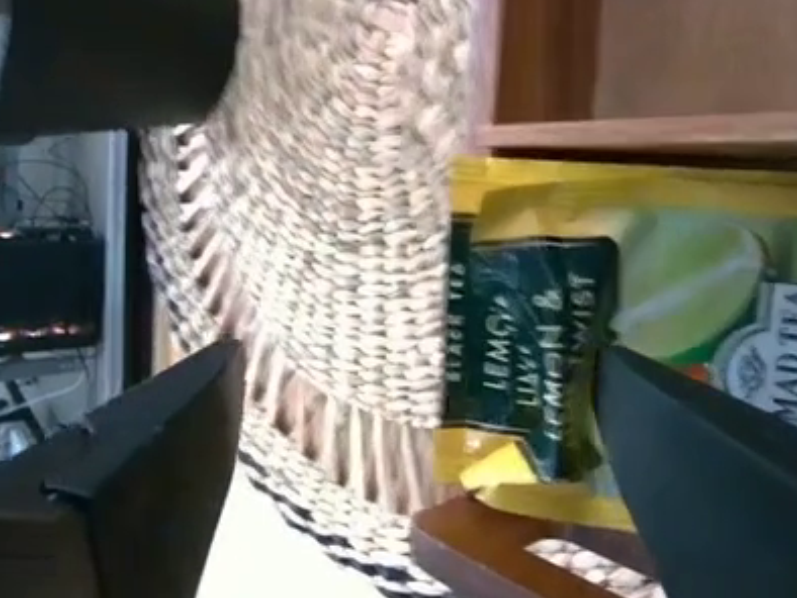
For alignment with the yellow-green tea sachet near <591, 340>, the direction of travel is right.
